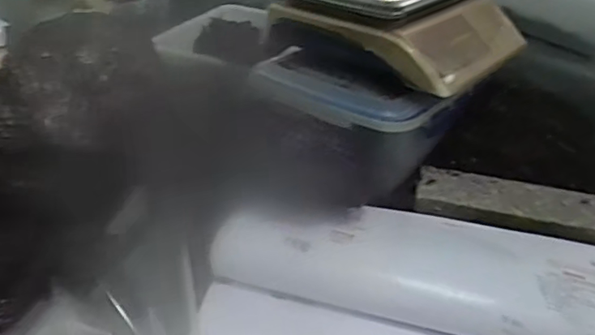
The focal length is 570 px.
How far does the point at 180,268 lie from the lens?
697 mm

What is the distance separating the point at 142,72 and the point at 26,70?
15.3cm

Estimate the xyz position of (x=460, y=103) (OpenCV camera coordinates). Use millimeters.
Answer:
(266, -105, 945)

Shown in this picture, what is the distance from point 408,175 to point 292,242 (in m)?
0.279

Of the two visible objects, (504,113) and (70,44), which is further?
(504,113)

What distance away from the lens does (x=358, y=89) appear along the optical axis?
0.859m

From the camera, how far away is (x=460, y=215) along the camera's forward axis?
0.845m

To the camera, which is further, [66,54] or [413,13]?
[413,13]

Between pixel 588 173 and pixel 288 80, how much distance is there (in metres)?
0.529

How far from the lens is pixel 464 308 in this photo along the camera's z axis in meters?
0.641

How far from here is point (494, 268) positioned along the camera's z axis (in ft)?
2.181

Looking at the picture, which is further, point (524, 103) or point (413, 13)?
point (524, 103)

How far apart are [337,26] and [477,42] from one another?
22.5cm

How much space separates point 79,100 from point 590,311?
0.664 meters

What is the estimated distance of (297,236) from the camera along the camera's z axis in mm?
683

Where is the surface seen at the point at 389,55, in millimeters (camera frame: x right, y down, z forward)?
(134, -163, 836)

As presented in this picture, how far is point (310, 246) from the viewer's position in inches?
26.89

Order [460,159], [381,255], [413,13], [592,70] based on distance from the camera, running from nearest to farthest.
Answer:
[381,255]
[413,13]
[460,159]
[592,70]

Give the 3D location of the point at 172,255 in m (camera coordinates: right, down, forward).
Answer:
(-0.155, 0.108, 0.699)

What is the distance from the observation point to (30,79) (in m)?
0.730

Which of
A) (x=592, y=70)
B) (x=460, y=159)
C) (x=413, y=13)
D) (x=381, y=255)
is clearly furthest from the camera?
(x=592, y=70)

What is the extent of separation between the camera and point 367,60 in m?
0.875

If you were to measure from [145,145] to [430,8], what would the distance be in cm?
48.0
